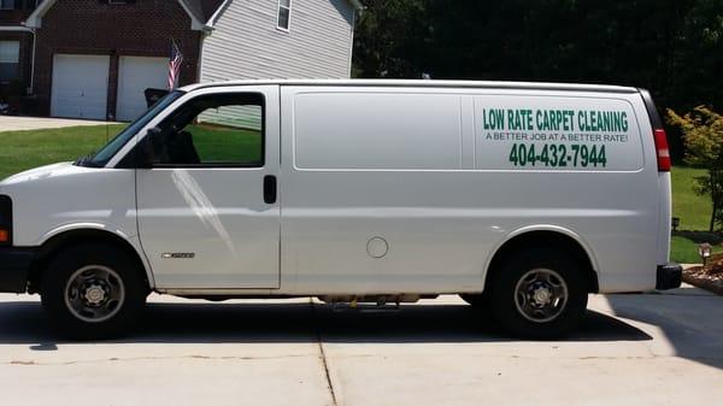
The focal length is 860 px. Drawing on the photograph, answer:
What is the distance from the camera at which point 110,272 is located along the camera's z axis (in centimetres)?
668

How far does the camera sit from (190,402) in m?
5.32

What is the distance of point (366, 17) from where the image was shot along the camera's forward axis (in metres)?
47.6

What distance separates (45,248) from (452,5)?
36386 millimetres

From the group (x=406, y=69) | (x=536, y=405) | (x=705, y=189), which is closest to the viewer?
(x=536, y=405)

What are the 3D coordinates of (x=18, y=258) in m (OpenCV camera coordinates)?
(-2.61, 0.42, 6.52)

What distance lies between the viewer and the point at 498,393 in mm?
5625

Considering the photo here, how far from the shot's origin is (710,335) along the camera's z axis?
753 cm

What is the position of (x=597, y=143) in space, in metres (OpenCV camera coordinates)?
(1.92, -0.48, 6.98)

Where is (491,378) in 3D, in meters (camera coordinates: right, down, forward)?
(0.90, 1.22, 5.93)

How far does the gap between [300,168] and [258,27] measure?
24.5 m

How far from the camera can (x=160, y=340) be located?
6.91 m

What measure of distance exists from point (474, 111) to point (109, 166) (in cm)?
294

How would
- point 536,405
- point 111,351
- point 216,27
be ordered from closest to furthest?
1. point 536,405
2. point 111,351
3. point 216,27

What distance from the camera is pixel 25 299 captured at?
8.48 meters

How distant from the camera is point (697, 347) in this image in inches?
278

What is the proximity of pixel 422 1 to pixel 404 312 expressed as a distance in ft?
124

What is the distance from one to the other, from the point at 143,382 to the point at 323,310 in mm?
2927

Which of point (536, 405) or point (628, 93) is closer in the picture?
point (536, 405)

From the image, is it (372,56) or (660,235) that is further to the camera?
(372,56)

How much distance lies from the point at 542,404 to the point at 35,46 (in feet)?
94.4

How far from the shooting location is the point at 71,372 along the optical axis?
233 inches

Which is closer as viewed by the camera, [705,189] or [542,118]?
[542,118]
